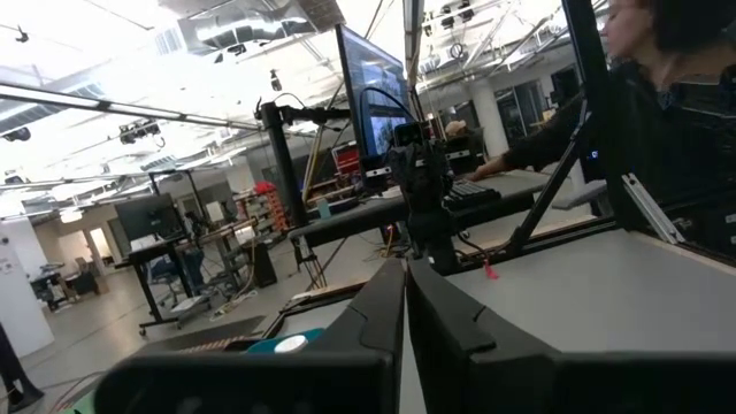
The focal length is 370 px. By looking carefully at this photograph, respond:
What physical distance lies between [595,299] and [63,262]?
5504 mm

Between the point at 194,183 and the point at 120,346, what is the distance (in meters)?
1.949

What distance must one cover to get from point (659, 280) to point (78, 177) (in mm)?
5417

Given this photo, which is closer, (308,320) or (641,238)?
(641,238)

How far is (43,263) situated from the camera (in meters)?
4.200

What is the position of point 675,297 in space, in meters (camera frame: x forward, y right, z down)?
(0.369, 0.305, 0.087)

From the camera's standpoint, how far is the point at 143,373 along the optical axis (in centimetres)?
3.5

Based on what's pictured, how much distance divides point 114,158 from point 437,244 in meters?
4.923

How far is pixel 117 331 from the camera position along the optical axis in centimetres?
343.6

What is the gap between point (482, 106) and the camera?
14.131 feet

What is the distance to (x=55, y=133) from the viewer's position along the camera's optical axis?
4102mm

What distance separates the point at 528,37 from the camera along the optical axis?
4.177 meters

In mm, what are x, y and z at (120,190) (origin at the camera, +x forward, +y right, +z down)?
(4475, -3041, -243)

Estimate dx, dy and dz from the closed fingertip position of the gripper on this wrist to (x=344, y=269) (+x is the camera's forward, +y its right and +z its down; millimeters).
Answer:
(636, -64, 99)

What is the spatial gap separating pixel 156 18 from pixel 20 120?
78.29 inches

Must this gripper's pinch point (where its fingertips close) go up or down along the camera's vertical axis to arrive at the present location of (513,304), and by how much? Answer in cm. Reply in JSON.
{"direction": "down", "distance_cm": 9.5}

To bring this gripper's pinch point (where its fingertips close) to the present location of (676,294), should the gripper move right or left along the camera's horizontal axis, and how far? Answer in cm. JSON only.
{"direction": "right", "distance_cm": 29.7}

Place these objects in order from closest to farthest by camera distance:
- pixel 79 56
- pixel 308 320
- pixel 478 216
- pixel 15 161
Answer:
pixel 308 320 < pixel 478 216 < pixel 79 56 < pixel 15 161

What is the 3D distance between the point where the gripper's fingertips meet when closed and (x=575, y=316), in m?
0.361

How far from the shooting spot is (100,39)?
3.079 metres

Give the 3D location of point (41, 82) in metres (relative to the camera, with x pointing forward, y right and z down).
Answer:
(3.300, -2.946, -1.147)

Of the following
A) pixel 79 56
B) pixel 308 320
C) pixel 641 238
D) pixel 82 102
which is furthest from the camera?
pixel 82 102

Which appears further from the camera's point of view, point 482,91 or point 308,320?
point 482,91

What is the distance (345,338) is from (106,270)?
554.3cm

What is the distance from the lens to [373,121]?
59.6 centimetres

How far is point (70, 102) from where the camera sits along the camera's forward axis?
11.623 feet

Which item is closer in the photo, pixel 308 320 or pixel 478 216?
pixel 308 320
